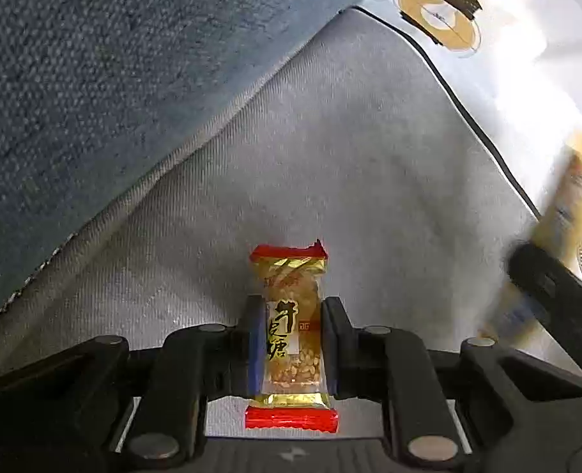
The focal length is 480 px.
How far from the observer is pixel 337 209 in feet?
0.721

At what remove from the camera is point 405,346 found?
0.097 meters

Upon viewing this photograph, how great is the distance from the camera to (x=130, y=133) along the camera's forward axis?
0.222 ft

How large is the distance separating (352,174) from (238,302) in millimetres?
84

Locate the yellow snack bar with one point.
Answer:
(566, 214)

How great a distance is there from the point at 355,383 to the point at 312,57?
17.9cm

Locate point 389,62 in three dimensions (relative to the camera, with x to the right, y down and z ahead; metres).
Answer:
(0.055, -0.097, 0.250)

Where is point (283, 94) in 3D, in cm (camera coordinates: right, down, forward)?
(-0.3, -6.6, 21.8)

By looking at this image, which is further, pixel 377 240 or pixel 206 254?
pixel 377 240

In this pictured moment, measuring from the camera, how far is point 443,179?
0.252 metres

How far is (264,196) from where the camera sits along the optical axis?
0.203m

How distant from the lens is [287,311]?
0.150 metres

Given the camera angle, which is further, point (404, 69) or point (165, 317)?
point (404, 69)

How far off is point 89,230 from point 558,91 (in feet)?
1.218

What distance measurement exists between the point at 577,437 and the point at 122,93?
8.3 centimetres

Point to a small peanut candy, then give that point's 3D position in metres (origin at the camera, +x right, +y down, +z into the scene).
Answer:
[289,342], at (-0.001, 0.033, 0.145)

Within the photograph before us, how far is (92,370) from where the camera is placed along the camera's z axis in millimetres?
81

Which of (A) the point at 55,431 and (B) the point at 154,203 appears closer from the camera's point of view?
(A) the point at 55,431

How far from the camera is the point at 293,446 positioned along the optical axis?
0.064m
